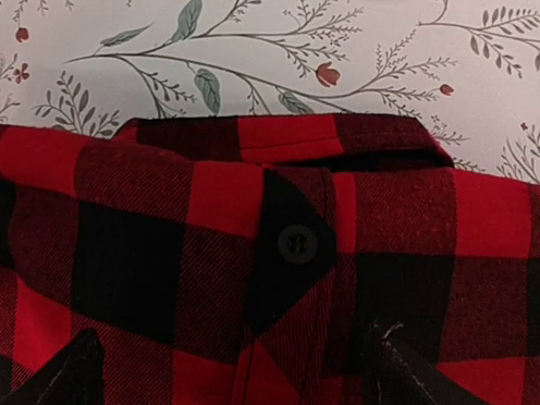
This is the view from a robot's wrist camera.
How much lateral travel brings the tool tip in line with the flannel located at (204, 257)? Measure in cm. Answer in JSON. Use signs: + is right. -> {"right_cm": -0.8}
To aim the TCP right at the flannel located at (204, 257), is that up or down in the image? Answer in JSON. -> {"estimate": "up"}
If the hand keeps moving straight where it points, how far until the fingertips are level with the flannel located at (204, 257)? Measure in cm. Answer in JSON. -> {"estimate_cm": 1.9}
